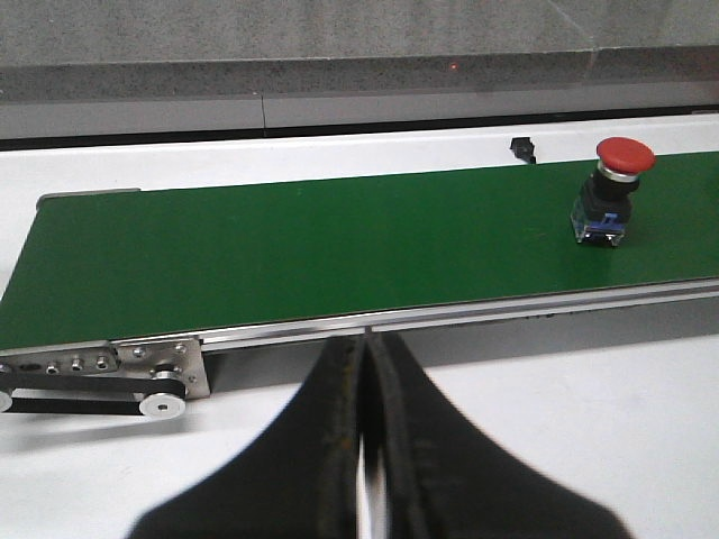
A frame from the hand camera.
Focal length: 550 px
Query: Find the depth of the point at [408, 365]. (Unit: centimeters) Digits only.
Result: 10.1
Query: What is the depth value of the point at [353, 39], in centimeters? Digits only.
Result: 60.9
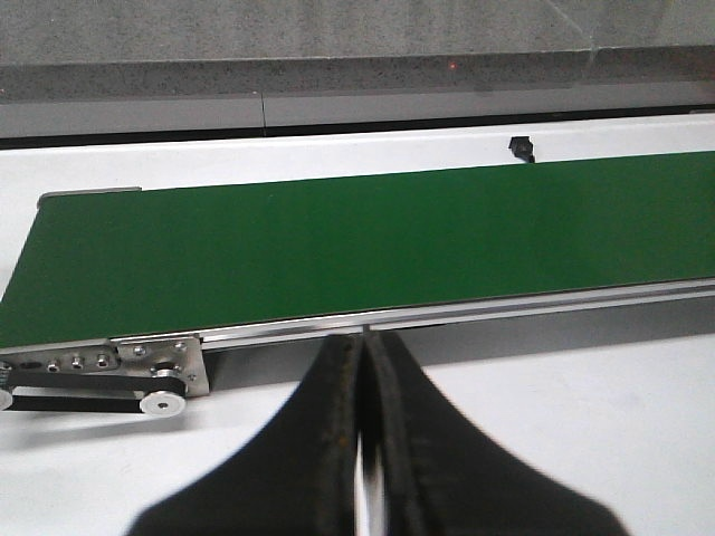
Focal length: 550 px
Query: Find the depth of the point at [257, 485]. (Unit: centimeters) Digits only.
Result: 6.3
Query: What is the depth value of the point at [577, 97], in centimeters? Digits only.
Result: 66.1
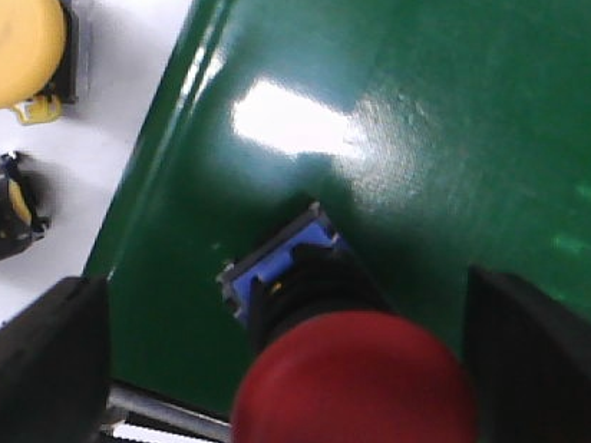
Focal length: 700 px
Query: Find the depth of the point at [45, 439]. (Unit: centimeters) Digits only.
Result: 9.1
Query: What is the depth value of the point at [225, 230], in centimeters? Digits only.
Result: 17.9
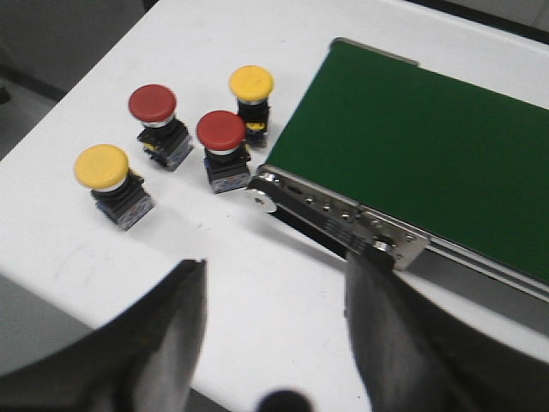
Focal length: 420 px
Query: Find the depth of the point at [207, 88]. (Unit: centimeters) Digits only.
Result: 44.6
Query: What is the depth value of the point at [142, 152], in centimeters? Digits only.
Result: 40.3
